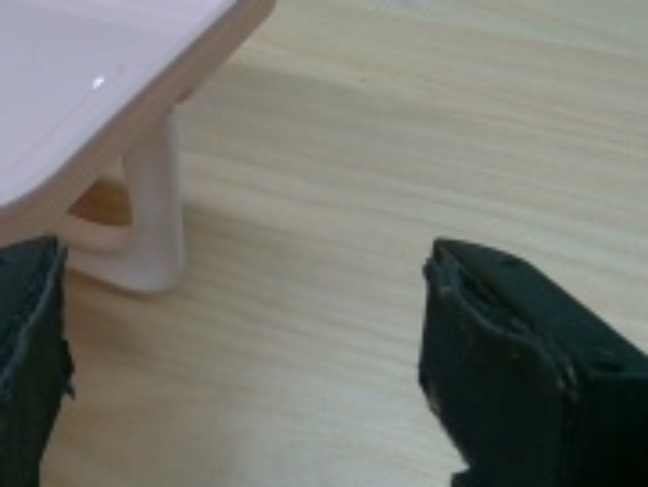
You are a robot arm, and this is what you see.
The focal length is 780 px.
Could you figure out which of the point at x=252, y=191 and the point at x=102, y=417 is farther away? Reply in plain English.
It would be the point at x=252, y=191.
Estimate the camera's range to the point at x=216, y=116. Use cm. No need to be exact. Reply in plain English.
32 cm or so.
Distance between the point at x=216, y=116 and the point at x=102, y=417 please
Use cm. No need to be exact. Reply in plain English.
Around 14 cm, point to point.
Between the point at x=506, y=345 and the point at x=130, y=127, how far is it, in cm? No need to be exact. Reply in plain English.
About 11 cm.
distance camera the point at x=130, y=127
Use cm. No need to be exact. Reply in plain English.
Roughly 17 cm from the viewpoint.
